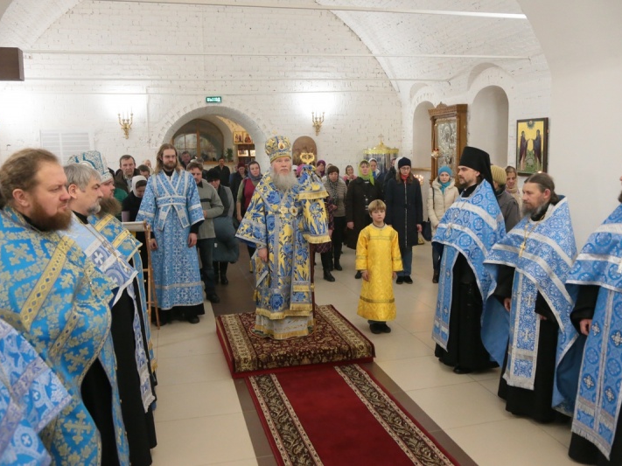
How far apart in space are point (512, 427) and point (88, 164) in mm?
3181

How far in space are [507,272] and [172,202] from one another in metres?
3.50

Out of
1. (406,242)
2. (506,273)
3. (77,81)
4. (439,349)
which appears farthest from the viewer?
(77,81)

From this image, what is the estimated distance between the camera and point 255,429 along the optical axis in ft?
12.7

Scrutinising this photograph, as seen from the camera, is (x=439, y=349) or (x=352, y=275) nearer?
(x=439, y=349)

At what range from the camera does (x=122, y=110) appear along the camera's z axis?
1336 cm

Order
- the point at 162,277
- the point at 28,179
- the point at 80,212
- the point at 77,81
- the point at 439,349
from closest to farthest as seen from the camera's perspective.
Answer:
1. the point at 28,179
2. the point at 80,212
3. the point at 439,349
4. the point at 162,277
5. the point at 77,81

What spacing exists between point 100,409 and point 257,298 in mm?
2704

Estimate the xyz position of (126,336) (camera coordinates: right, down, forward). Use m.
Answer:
(-0.96, 0.54, 2.96)

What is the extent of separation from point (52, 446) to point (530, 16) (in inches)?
172

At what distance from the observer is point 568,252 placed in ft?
12.2

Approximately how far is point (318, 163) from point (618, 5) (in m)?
7.60

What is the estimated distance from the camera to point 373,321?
19.3 ft

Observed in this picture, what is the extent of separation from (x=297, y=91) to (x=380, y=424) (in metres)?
11.7

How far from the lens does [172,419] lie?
4034mm

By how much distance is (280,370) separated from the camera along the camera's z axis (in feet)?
16.0

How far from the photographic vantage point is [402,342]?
219 inches

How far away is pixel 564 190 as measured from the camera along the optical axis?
4573 mm

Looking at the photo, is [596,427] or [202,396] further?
[202,396]

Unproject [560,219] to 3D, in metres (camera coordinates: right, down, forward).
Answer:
(1.63, -0.09, 3.77)

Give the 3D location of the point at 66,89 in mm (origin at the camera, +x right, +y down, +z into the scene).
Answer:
(-5636, -3301, 13018)

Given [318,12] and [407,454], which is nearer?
[407,454]

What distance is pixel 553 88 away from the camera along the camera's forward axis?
4.71 m
